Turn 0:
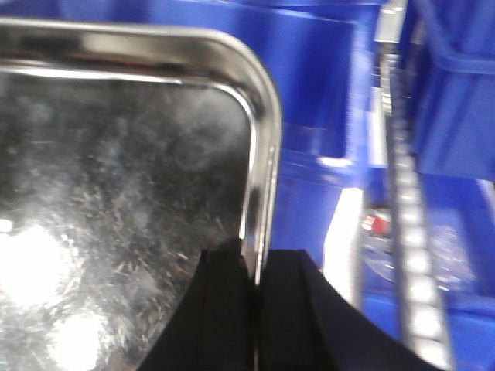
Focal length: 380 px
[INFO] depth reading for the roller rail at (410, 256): 430 millimeters
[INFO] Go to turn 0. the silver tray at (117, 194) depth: 168 millimeters
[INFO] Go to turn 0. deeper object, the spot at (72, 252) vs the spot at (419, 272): the spot at (419, 272)
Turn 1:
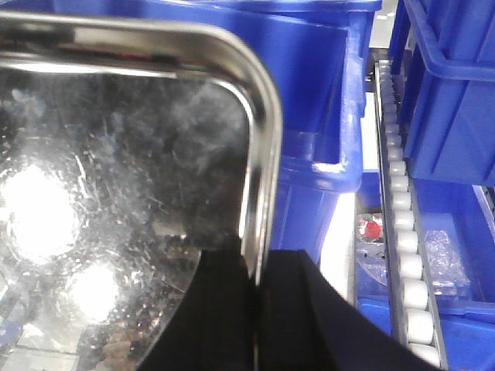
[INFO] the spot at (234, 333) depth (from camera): 81 millimeters
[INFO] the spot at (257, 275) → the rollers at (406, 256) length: 392 millimeters
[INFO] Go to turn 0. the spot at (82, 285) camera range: 164 millimeters
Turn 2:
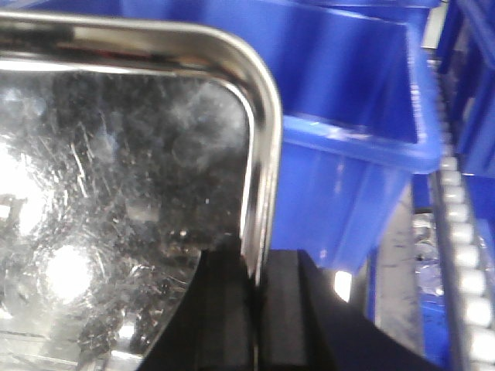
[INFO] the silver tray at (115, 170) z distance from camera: 149 millimeters
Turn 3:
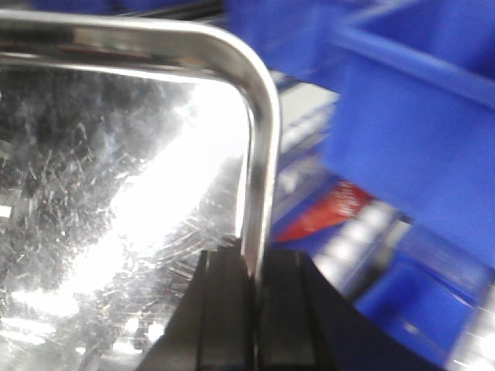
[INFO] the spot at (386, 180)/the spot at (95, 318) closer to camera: the spot at (95, 318)
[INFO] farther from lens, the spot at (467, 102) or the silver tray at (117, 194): the spot at (467, 102)
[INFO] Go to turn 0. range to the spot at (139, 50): 154 millimeters
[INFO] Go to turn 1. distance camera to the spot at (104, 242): 154 millimeters
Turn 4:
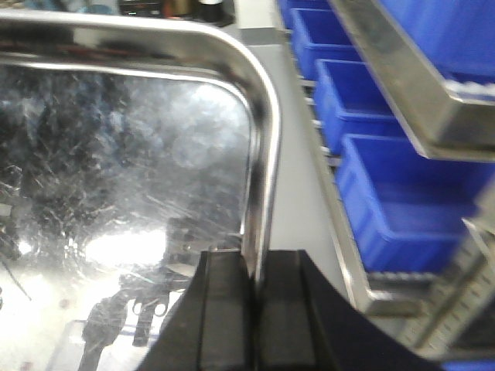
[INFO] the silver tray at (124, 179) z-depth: 162 millimeters
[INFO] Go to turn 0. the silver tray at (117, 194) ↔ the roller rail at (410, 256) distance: 364 millimeters
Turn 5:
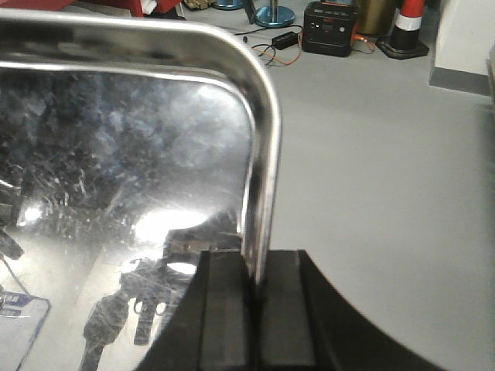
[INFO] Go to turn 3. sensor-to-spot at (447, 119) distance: 319 millimeters
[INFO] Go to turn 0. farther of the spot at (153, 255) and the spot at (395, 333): the spot at (395, 333)
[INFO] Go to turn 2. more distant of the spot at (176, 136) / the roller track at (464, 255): the roller track at (464, 255)
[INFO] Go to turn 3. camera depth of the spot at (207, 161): 147 millimeters
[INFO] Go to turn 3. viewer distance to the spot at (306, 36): 625 millimeters
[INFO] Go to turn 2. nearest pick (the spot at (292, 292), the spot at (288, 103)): the spot at (292, 292)
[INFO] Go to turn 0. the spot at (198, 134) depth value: 165 millimeters
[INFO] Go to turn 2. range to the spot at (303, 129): 279 millimeters
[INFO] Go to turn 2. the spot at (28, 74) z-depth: 147 millimeters
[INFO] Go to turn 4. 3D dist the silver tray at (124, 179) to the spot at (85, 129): 27 millimeters
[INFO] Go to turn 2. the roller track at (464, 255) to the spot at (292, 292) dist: 410 millimeters
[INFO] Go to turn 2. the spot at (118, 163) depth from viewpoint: 148 millimeters
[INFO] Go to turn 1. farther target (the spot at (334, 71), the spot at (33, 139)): the spot at (334, 71)
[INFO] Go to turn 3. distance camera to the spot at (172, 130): 147 millimeters
